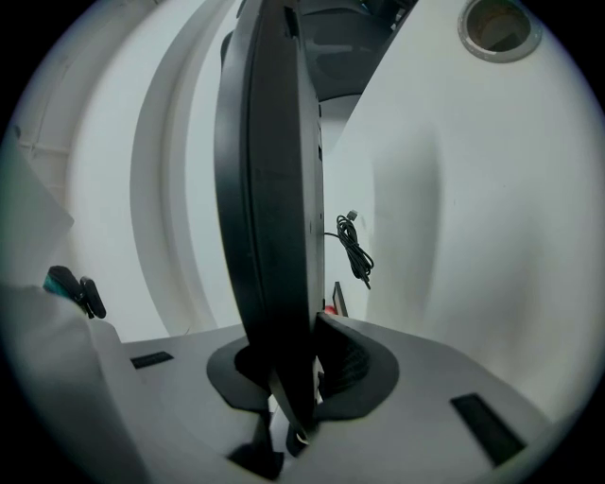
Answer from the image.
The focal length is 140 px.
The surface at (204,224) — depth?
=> approximately 20.0 in
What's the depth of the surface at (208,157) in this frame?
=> approximately 18.1 in
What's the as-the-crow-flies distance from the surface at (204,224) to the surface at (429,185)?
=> approximately 25.9 in
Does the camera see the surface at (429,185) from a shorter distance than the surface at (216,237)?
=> yes
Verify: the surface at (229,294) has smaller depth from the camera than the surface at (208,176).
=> no
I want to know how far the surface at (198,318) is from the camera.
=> approximately 23.2 in
